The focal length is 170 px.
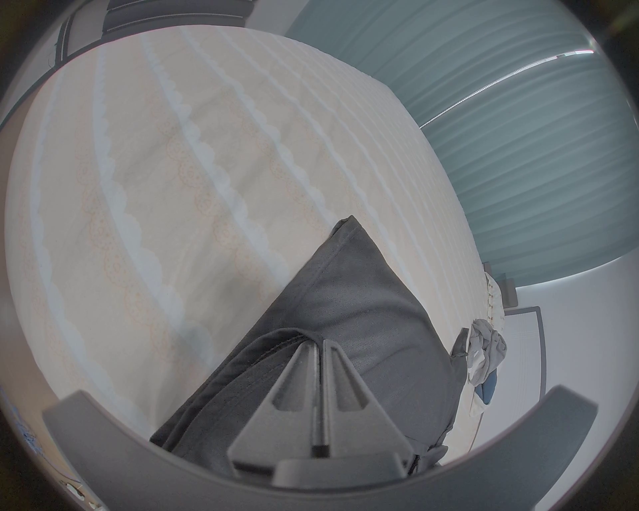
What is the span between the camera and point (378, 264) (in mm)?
192

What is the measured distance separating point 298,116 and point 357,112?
209 mm

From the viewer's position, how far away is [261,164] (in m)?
0.146

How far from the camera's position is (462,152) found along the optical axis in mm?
910

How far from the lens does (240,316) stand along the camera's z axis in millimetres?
110

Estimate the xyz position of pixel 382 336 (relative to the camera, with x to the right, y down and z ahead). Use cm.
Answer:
(7.2, 9.0, 17.4)

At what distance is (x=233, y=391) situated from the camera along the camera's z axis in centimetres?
8.6

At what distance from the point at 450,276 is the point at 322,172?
426 mm

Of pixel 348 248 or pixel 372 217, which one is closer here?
pixel 348 248

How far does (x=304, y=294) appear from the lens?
0.137 metres

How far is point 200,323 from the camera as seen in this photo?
94mm

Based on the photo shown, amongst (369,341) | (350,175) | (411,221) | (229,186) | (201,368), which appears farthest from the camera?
(411,221)

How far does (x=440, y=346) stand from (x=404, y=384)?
144 mm

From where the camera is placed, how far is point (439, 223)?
1.382ft

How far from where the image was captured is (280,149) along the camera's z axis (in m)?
0.161

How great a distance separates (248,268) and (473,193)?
1629 mm

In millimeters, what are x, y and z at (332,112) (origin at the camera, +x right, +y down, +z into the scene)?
(25, -247, 244)

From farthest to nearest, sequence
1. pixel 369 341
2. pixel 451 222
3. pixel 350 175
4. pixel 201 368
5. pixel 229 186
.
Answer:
pixel 451 222 → pixel 350 175 → pixel 369 341 → pixel 229 186 → pixel 201 368

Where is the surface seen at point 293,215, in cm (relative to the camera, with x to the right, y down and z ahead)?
(-2.2, -3.6, 15.3)

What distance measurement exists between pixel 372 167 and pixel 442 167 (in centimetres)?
98.5

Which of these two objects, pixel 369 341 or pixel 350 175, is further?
pixel 350 175

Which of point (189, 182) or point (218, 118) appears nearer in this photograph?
point (189, 182)

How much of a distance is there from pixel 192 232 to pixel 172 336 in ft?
0.230
